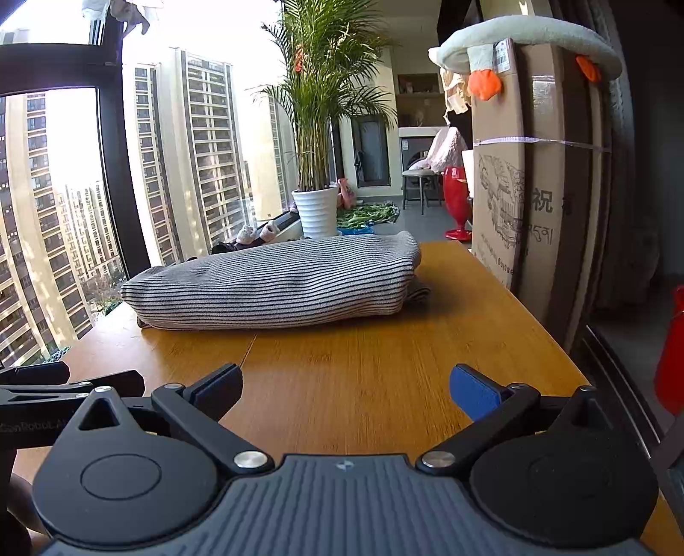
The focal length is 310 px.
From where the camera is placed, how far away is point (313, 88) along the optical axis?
5.911ft

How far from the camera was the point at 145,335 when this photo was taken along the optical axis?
1.023ft

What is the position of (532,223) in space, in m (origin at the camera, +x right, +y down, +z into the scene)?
(0.364, -0.128, 0.530)

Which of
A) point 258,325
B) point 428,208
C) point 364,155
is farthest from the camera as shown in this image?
point 364,155

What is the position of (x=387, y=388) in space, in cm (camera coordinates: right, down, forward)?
(3.0, 6.9, 21.3)

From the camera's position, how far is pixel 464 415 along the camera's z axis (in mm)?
180

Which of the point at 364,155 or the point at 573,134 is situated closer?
the point at 573,134

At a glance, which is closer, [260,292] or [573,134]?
[260,292]

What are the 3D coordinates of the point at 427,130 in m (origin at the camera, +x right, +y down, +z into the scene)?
(1.014, -1.950, 3.469)

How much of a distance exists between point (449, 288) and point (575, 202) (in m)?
0.394

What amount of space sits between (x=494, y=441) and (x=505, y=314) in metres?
0.248

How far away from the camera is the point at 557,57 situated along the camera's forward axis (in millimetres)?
354

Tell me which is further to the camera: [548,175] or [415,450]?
[548,175]

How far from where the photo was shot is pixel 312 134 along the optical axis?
1.966 m

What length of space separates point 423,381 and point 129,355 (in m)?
0.289

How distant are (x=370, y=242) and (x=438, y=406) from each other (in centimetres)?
17.8

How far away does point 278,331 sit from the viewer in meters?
0.298

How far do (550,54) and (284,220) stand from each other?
2004 mm

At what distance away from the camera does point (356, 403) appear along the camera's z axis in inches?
8.04

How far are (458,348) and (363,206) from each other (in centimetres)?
339.5

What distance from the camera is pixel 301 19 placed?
5.405 ft

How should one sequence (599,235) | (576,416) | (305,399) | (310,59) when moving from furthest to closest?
(310,59) → (599,235) → (305,399) → (576,416)

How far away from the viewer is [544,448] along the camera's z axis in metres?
0.051
